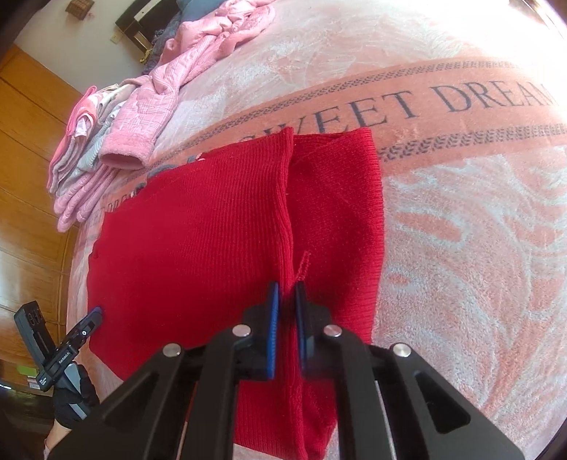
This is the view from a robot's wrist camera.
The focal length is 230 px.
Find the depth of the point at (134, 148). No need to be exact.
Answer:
I'd estimate 296 millimetres.
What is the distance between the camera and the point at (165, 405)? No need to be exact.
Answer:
Somewhere near 42 millimetres.
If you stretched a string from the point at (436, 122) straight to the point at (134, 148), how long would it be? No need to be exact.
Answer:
About 410 millimetres apart.
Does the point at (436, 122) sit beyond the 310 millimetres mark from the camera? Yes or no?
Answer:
No.
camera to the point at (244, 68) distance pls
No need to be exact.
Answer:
310 millimetres or so.
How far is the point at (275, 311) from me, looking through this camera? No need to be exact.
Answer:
Around 94 millimetres.
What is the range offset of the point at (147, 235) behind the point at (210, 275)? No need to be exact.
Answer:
67 millimetres farther.
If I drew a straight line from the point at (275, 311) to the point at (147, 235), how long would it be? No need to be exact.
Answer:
They're about 201 millimetres apart.
